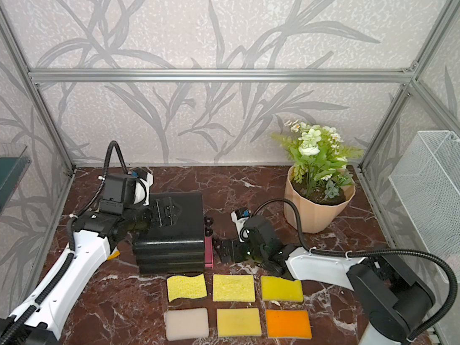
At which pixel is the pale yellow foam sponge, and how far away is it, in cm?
(231, 322), 83.3 cm
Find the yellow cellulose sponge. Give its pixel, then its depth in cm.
(225, 288), 90.1 cm
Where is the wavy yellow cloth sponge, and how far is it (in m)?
(178, 286), 0.894 m
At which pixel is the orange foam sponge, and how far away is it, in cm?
(281, 323), 84.2 cm
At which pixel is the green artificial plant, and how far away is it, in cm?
(313, 151), 85.2 cm
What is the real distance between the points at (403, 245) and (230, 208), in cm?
59.6
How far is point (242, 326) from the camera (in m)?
0.828
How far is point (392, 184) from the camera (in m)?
0.908
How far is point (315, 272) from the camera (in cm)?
61.4
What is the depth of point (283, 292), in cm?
89.2
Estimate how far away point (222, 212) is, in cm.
108.9
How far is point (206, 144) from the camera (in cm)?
120.1
